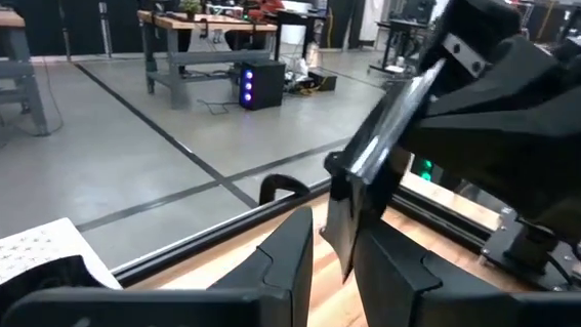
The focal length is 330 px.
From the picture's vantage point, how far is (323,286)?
0.481 meters

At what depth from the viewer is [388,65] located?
217.25 inches

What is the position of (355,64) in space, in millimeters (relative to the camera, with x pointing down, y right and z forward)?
(-1679, 1097, 5568)

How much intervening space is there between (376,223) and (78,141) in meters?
2.957

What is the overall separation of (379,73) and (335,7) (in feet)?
4.396

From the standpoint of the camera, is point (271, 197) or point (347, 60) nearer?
point (271, 197)

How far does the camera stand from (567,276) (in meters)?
0.499

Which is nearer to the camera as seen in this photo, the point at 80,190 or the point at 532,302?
the point at 532,302

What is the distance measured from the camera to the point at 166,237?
69.06 inches

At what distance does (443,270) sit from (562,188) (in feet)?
0.361

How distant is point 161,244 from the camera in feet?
5.592

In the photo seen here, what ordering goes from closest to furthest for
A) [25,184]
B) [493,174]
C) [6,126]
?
[493,174], [25,184], [6,126]

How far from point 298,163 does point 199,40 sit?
1.904 m

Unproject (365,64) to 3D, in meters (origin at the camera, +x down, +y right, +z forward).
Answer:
(-1.695, 1.282, 5.609)

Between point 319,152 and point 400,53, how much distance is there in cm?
336.6

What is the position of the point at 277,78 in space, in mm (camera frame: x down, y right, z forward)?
(-918, -138, 3604)

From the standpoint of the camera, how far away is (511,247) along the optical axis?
55.2 cm

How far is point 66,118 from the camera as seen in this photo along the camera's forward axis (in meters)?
2.914

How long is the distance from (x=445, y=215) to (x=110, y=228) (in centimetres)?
170.0

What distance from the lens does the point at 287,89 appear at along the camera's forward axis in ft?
13.679

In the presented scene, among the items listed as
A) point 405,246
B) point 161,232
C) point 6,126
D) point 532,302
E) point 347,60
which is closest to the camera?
point 532,302

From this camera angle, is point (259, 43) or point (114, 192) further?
point (259, 43)

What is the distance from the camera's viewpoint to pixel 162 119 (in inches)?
123.10
